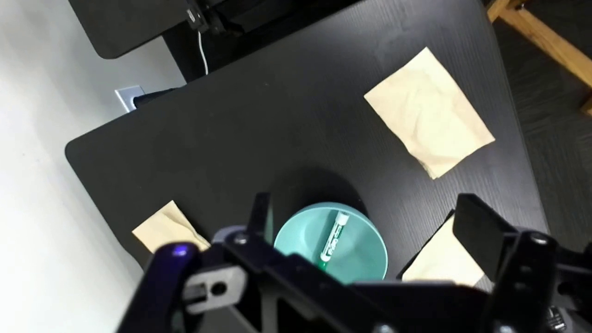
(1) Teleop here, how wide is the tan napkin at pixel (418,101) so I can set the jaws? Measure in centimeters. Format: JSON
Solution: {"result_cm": 10.8}
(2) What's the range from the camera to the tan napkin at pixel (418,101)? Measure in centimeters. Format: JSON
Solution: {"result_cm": 50.0}
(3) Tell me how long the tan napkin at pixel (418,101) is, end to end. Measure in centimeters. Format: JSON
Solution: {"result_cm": 16.7}
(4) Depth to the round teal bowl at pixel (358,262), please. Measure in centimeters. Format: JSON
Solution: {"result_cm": 56.5}
